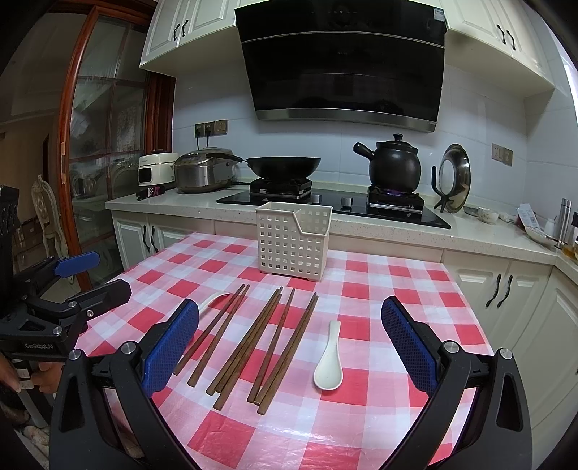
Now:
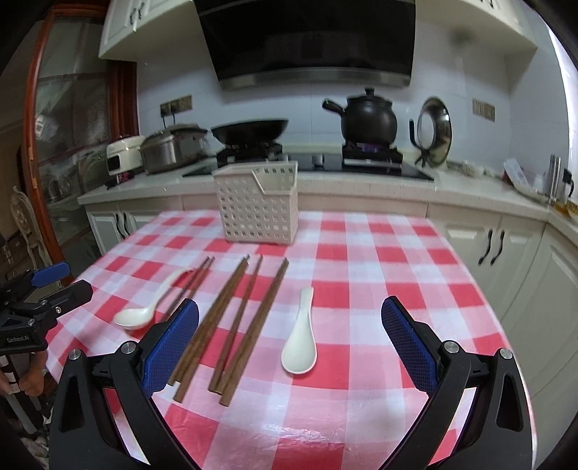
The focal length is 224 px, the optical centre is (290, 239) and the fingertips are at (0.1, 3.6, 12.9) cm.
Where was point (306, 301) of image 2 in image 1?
[334, 332]
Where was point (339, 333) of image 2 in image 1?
[359, 361]
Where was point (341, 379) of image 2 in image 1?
[360, 397]
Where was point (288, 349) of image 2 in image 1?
[319, 370]
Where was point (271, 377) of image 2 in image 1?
[303, 393]
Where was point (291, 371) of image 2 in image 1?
[322, 388]
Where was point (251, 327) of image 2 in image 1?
[286, 350]
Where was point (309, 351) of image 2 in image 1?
[336, 373]
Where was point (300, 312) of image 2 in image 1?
[330, 341]
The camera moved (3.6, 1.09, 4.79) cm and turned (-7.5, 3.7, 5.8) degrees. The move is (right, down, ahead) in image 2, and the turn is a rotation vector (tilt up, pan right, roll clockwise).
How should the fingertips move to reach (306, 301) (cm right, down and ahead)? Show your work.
Same point in image 1: (334, 332)
Lens distortion: too large to triangulate
Depth ≈ 27.7 cm
Right of the camera ≈ 2.0 cm
Down from the camera ≈ 7.9 cm
Offset = (right, down, depth) − fingertips = (2.0, 7.9, 27.7) − (0.1, 3.6, 12.9) = (1.9, 4.3, 14.8) cm
Would the fingertips close on that exact spot? no
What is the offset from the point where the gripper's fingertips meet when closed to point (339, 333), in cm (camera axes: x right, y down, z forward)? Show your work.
Same point in image 1: (359, 361)
Lens distortion: too large to triangulate
Depth ≈ 24.1 cm
Right of the camera ≈ 5.7 cm
Down from the camera ≈ 11.1 cm
Offset = (right, down, depth) − fingertips = (5.7, 11.1, 24.1) − (0.1, 3.6, 12.9) = (5.6, 7.5, 11.2) cm
Would the fingertips close on that exact spot? no
